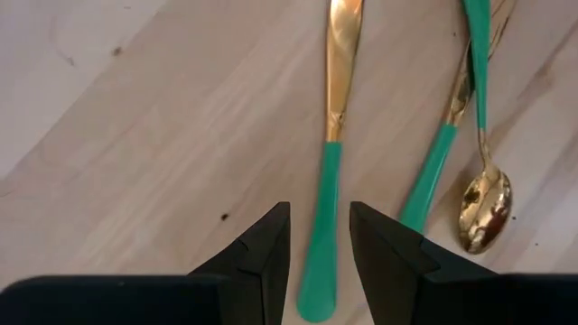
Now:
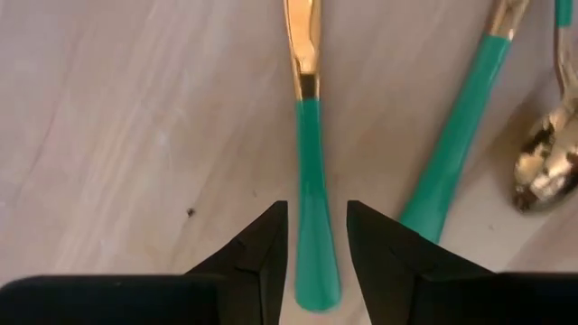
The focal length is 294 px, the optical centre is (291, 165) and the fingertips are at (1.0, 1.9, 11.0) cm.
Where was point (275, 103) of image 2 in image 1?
[308, 142]
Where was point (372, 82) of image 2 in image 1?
[372, 143]
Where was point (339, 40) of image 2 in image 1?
[355, 111]
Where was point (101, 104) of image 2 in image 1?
[180, 119]
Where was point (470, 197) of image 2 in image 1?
[431, 235]
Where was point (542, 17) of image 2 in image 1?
[470, 120]
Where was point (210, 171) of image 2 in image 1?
[250, 184]
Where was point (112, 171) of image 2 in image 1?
[169, 171]
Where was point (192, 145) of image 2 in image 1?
[242, 162]
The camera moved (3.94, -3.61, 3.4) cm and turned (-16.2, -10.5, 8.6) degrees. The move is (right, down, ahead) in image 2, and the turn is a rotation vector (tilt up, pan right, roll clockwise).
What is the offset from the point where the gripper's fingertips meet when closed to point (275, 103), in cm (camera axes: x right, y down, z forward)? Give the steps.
In image 1: (308, 142)
Lens distortion: small
Without the rotation = (308, 142) rotated by (16.2, 10.5, -8.6) degrees = (356, 45)
Shift in x = 356 - 275 = 81 px
Pixels from centre = 356 - 291 = 65 px
Depth = (focal length · move right - pixels from centre · move ahead) / shift = (294 · 3.94 - 65 · 3.4) / 81 = (1158.36 - 221) / 81 = 937.36 / 81 = 11.6 cm
Right of the camera = (x - centre x) · depth / focal length = (275 - 291) · 11.6 / 294 = -0.6 cm
Down from the camera = (y - centre y) · depth / focal length = (103 - 165) · 11.6 / 294 = -2.4 cm
From the fingertips = (right, down, depth) - fingertips = (-0.6, -2.4, 11.6) - (1.0, 1.9, 11.0) = (-1.6, -4.3, 0.6) cm
Would the fingertips close on that exact spot? no
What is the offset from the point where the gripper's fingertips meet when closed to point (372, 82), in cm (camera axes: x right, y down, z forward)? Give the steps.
In image 1: (372, 143)
Lens distortion: small
Without the rotation = (372, 143) rotated by (16.2, 10.5, -8.6) degrees = (431, 32)
Shift in x = 431 - 372 = 59 px
Pixels from centre = 431 - 291 = 140 px
Depth = (focal length · move right - pixels from centre · move ahead) / shift = (294 · 3.94 - 140 · 3.4) / 59 = (1158.36 - 476) / 59 = 682.36 / 59 = 11.6 cm
Right of the camera = (x - centre x) · depth / focal length = (372 - 291) · 11.6 / 294 = 3.2 cm
Down from the camera = (y - centre y) · depth / focal length = (82 - 165) · 11.6 / 294 = -3.3 cm
From the fingertips = (right, down, depth) - fingertips = (3.2, -3.3, 11.6) - (1.0, 1.9, 11.0) = (2.2, -5.2, 0.6) cm
Would the fingertips close on that exact spot? no
